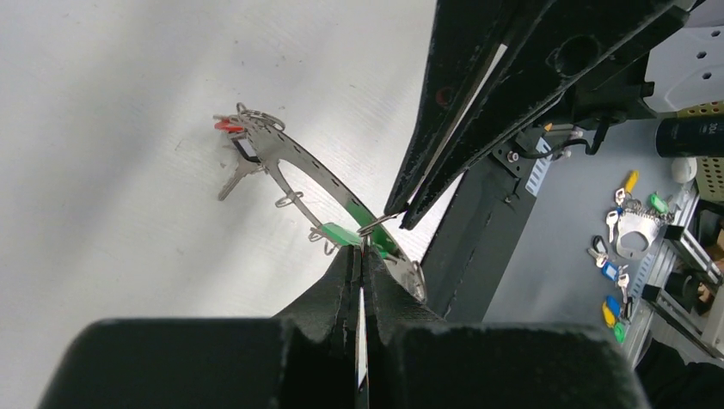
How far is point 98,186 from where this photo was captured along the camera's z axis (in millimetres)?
272

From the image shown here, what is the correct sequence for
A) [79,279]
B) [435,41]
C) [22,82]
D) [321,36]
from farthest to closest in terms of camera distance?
[321,36] > [79,279] > [22,82] > [435,41]

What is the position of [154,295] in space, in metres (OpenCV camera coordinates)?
(-0.165, 0.072, 0.296)

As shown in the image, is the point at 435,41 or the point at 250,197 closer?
the point at 435,41

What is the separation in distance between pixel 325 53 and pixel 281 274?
0.207m

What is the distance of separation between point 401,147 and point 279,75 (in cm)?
14.3

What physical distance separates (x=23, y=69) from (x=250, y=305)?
234mm

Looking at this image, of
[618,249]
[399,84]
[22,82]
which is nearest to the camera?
[22,82]

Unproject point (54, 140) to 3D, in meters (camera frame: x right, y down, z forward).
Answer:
(-0.212, -0.044, 0.258)

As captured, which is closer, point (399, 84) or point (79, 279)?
point (79, 279)

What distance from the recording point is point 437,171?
119 mm

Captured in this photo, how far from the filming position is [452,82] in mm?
102

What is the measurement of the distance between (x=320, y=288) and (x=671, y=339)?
3.479 feet

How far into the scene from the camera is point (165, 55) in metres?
0.284

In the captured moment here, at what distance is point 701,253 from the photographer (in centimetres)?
72.5

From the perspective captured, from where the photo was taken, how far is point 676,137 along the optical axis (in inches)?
23.84

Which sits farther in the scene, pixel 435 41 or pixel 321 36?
pixel 321 36

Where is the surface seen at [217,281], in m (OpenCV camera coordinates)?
(-0.123, 0.066, 0.318)

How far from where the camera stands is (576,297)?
57.7 centimetres

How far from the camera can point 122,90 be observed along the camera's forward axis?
273mm

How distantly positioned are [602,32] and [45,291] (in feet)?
1.134

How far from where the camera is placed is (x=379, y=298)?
0.089m

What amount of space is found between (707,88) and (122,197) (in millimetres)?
484
